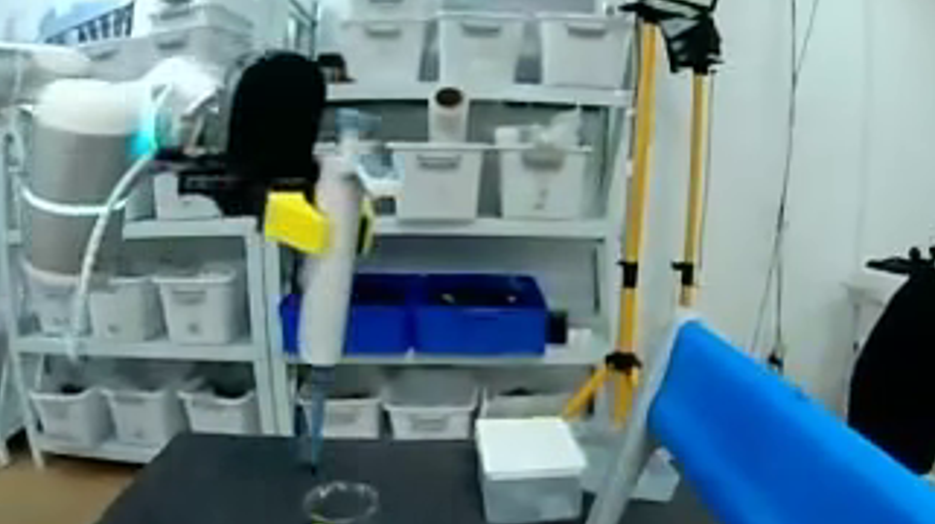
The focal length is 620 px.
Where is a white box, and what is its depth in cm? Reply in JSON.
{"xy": [528, 458], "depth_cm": 62.5}
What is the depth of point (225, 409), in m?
1.871
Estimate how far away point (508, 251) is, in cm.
243.6
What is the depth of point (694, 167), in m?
2.029
